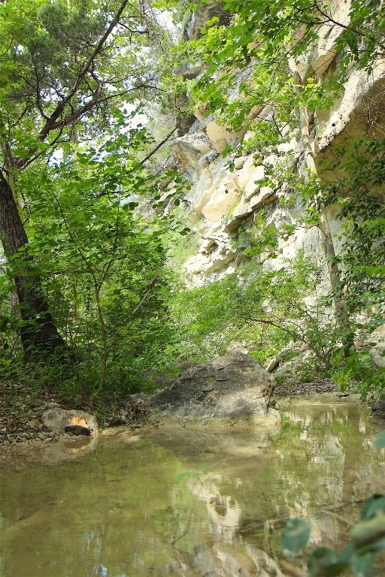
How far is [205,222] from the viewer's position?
23.2 meters

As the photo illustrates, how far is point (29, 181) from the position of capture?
4750 millimetres

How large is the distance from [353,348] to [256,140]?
249 inches

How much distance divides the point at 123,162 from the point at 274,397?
18.2 ft

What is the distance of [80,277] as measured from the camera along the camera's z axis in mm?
5719

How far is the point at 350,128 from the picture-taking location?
8.98 metres

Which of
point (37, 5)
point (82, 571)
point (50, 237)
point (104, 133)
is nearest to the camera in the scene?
point (82, 571)

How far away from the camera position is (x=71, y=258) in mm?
4898

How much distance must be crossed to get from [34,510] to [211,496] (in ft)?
3.38

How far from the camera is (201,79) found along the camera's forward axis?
165 inches

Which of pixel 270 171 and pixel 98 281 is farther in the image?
pixel 270 171

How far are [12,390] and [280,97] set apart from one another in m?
9.50

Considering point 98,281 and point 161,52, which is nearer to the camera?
point 98,281

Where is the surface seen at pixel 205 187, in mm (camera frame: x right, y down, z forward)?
(745, -5724, 22609)

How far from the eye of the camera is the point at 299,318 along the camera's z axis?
10102 mm

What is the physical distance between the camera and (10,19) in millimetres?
7254

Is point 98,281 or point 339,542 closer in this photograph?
point 339,542

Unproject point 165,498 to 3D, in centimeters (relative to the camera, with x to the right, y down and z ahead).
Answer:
(-16, 128, 243)

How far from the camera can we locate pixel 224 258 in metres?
19.7

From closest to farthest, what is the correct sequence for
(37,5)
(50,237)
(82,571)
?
(82,571) → (50,237) → (37,5)

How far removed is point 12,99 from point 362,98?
7.19 m

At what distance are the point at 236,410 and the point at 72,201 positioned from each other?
3.43 meters

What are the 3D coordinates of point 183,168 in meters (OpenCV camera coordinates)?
(-0.58, -7.43, 24.73)
